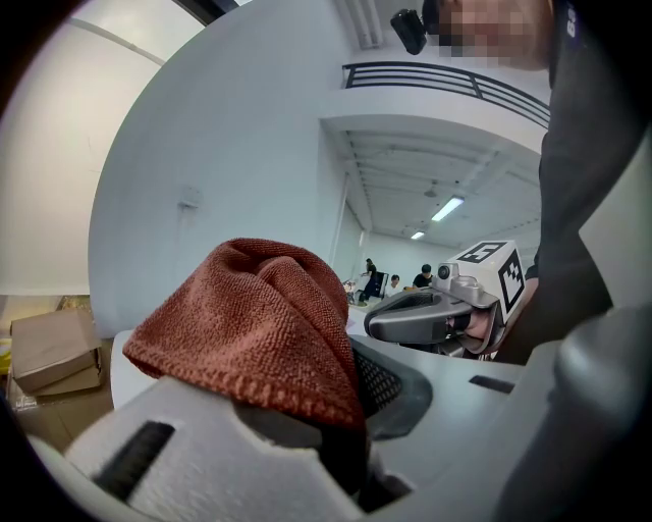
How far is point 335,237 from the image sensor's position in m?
2.033

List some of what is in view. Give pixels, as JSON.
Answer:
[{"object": "cloth", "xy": [254, 316]}]

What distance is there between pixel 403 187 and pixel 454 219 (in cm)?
137.1

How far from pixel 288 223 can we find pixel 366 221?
2653mm

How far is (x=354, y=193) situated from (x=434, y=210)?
4.890 ft

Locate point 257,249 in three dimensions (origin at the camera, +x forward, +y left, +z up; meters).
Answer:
(0.095, 0.045, 0.008)

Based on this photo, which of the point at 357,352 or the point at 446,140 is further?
the point at 446,140

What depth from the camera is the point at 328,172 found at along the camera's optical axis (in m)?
1.455

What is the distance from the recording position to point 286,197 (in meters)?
1.021

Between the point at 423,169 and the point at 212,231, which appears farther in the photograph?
the point at 423,169

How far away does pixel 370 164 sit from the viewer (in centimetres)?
170.3

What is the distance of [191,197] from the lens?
46.9 cm

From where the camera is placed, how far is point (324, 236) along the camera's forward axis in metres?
1.745

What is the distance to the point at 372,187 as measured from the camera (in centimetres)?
220.5

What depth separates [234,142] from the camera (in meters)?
0.558

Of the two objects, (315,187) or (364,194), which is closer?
(315,187)

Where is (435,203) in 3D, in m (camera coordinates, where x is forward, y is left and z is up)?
(2.107, -1.780, 0.960)

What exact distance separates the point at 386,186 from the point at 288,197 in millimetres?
1703
